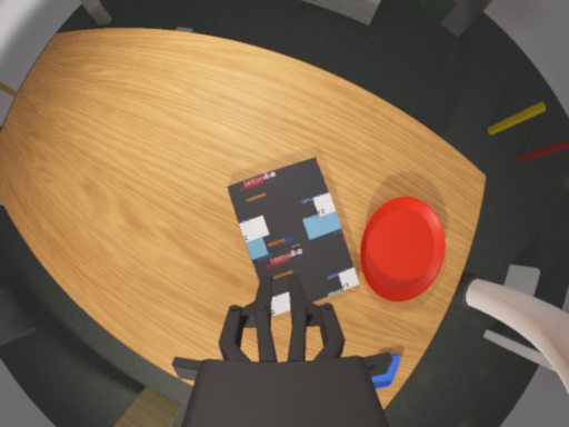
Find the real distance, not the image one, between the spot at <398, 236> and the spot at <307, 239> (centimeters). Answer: 18.6
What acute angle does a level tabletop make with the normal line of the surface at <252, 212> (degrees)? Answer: 90
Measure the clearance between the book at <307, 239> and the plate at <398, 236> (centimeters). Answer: 1.4
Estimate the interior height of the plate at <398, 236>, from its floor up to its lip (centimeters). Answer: 1.9
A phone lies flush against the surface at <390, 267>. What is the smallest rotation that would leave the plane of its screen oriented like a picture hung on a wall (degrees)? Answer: 90
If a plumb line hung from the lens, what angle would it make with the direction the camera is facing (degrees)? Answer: 4
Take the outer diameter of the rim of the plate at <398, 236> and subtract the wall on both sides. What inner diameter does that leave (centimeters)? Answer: 20.5
